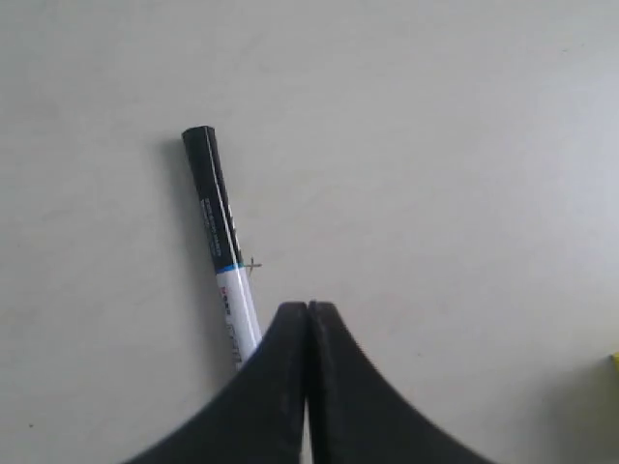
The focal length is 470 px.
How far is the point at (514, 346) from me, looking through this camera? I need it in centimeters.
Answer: 27.4 centimeters.
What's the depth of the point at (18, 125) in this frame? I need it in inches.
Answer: 9.6 inches.
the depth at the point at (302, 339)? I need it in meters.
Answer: 0.096 meters.
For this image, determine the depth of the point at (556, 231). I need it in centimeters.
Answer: 28.7 centimeters.
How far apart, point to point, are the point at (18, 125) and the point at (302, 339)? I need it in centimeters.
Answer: 21.8 centimeters.
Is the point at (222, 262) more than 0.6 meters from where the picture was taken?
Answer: No.
